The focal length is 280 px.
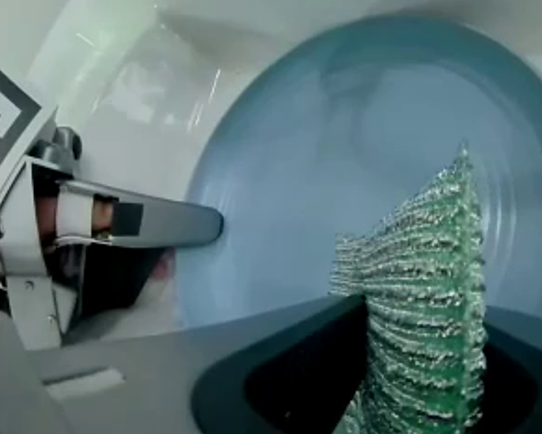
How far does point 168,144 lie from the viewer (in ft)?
0.911

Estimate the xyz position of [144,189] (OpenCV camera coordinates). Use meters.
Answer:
(-0.118, -0.022, 0.275)

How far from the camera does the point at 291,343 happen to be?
0.248ft

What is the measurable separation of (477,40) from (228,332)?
170mm

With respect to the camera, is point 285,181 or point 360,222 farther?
point 285,181

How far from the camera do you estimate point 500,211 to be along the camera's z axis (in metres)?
0.105

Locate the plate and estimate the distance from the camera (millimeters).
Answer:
(356, 151), 173 millimeters

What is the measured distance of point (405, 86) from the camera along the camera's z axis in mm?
152

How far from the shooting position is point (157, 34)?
0.247 m

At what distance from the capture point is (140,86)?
0.253 meters

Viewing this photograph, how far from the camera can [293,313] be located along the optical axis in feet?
0.310

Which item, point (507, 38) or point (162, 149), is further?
point (162, 149)

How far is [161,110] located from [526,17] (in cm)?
29.8

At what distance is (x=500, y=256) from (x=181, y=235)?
19.7 cm

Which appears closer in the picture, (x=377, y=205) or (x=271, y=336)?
(x=271, y=336)

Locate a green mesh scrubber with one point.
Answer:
(425,328)

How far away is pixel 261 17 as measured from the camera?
0.198m

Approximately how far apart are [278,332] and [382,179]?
0.115 meters

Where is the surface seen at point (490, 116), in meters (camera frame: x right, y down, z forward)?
(0.110, -0.051, 0.108)
